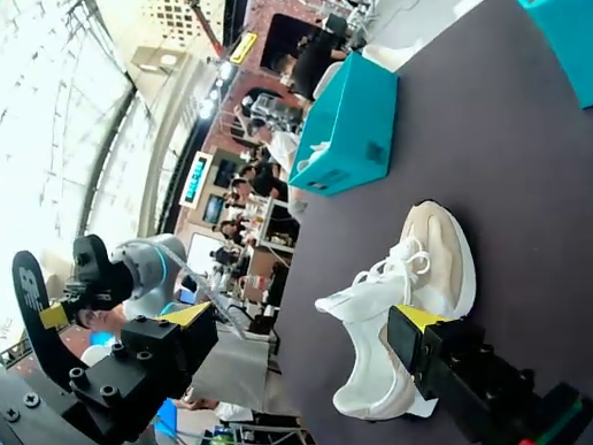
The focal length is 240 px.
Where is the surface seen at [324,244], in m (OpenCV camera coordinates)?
(0.085, 0.066, 0.723)

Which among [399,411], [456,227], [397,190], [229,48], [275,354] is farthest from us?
[229,48]

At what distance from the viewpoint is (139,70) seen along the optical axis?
15.078 ft

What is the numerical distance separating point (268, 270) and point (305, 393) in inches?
87.87

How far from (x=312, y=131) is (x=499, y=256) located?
74.9 cm

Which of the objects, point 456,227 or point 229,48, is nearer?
point 456,227

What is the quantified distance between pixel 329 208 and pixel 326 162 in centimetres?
27.4

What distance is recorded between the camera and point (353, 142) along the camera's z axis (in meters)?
0.460

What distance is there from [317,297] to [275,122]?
15.614 ft

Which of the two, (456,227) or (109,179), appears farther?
(109,179)

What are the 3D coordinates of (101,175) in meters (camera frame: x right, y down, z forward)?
(-4.964, -1.173, 4.591)

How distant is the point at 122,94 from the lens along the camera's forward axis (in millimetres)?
4525

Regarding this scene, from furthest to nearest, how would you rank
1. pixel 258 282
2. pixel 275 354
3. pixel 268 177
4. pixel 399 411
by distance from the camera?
pixel 268 177
pixel 258 282
pixel 275 354
pixel 399 411

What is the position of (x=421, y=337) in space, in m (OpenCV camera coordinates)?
(0.048, 0.045, 0.077)

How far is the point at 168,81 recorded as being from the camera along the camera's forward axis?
5.157 m

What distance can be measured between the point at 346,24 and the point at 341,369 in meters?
4.976

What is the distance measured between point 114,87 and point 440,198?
7110mm

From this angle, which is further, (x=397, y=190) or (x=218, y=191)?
(x=218, y=191)

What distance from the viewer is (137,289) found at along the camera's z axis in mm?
329

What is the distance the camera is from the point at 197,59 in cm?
508.0

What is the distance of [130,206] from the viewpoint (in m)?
5.817

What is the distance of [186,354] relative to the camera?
75 millimetres

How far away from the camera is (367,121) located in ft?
1.548
